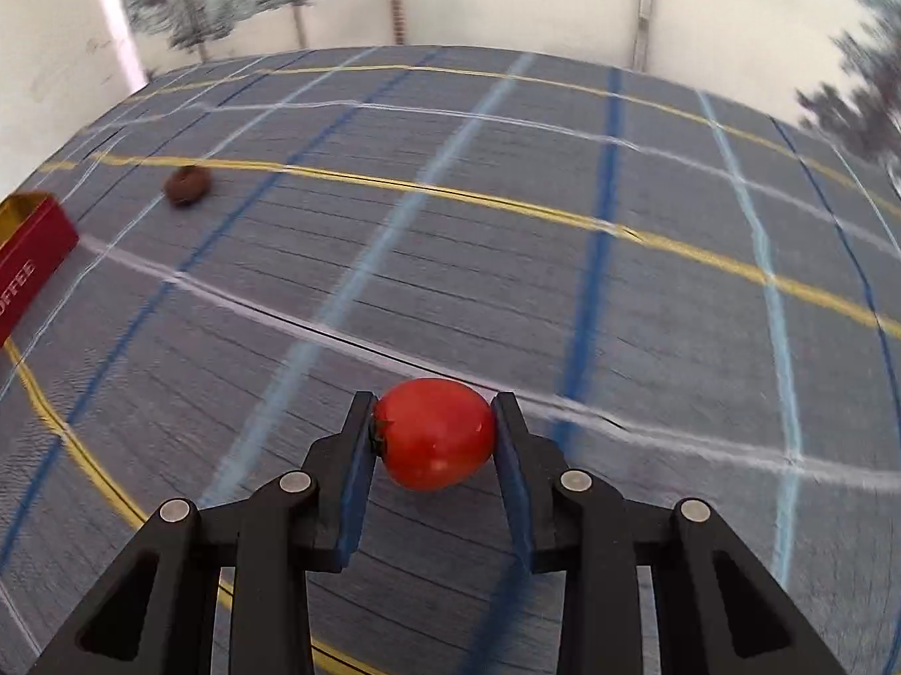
How wide should I open the fingers to get around the red tomato-like fruit at (434, 424), in m? Tell me briefly.
I'd estimate 0.032 m.
How far back from the lens is the red tomato-like fruit at (434, 424), in m? Tell me briefly.
I'd estimate 0.103 m.
